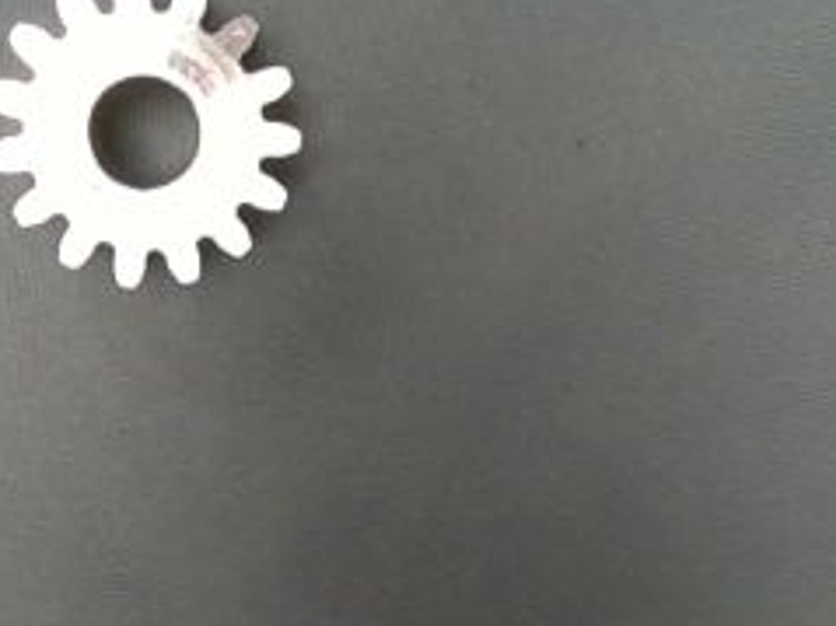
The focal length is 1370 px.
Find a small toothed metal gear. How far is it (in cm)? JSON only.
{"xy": [120, 43], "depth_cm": 17.7}
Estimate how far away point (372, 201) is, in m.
0.21
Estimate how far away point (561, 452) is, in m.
0.23
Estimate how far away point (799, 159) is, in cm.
21.8
